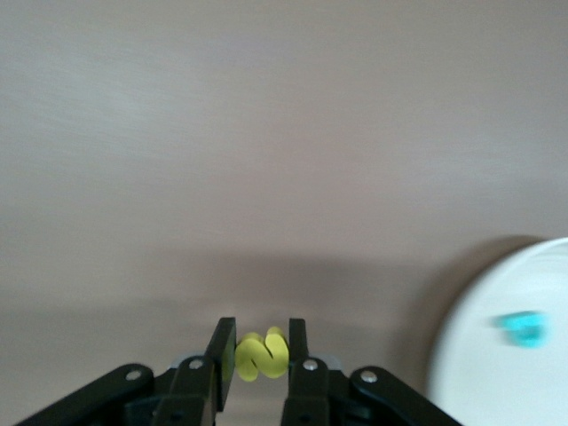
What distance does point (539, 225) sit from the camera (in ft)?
0.798

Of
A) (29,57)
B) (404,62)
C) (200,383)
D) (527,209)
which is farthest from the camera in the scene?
(527,209)

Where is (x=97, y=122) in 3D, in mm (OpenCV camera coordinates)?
(-108, -52, 195)

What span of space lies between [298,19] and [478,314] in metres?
0.227

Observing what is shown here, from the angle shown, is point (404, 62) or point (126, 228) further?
point (404, 62)

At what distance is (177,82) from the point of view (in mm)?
200

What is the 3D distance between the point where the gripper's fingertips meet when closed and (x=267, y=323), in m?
0.054

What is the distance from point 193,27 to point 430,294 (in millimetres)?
227

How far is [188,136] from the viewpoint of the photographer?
20.3 cm

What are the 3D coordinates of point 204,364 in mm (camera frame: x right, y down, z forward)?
(-28, 52, 118)

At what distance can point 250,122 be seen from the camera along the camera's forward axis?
0.683 ft

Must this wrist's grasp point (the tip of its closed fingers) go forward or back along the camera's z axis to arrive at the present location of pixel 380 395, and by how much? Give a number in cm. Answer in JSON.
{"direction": "back", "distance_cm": 6.3}

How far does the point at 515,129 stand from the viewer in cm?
23.6

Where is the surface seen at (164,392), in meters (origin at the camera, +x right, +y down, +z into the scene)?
(-0.039, 0.057, 0.110)

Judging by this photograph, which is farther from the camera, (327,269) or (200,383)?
(327,269)

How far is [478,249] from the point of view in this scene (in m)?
0.237

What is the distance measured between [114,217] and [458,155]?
0.731 feet

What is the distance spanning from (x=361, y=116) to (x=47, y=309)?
0.725ft

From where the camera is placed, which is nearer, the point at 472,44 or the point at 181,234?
the point at 181,234

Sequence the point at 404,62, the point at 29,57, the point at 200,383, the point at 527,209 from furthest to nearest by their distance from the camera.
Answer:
the point at 527,209 > the point at 404,62 > the point at 29,57 > the point at 200,383

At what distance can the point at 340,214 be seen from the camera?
221 millimetres

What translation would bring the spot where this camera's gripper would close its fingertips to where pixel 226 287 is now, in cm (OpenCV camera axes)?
(-2.6, -1.5, 4.8)

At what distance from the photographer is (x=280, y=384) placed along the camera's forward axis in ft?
0.727

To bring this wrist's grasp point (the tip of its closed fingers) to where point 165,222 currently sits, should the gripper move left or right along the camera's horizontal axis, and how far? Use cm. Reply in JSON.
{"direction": "left", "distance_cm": 6.1}

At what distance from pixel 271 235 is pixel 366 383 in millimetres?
120

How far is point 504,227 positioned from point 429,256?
6.0cm

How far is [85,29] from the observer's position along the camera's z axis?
191 millimetres
